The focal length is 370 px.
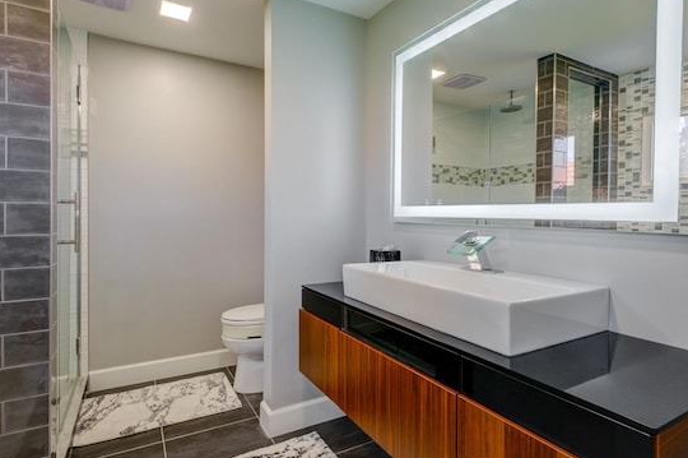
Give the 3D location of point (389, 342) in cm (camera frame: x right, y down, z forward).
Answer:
(16, 41, 135)

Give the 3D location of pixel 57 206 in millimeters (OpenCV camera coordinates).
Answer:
(-1275, -103, 1549)

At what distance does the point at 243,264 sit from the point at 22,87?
1.84 metres

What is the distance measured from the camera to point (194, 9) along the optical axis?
2.06 metres

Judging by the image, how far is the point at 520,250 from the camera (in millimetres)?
1515

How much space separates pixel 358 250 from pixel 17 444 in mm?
1789

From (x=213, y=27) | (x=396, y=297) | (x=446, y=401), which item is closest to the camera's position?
(x=446, y=401)

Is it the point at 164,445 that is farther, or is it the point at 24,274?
the point at 164,445

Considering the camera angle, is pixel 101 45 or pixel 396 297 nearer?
pixel 396 297

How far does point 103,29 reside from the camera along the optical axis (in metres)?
2.24

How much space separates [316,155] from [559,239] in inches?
50.1

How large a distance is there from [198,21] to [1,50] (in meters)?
1.14

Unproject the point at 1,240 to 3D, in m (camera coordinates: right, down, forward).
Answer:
(-1.33, 0.04, 1.34)

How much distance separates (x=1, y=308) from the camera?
1346 millimetres

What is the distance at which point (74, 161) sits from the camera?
6.99ft

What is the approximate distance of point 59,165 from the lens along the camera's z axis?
1582mm

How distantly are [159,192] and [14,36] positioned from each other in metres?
1.33

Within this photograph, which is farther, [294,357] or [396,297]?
[294,357]

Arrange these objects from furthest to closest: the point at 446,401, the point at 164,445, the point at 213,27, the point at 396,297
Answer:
the point at 213,27
the point at 164,445
the point at 396,297
the point at 446,401

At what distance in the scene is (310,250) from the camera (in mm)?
2099

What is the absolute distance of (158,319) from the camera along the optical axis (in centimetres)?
259

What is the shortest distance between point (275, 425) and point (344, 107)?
185cm

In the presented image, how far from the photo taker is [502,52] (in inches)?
63.0
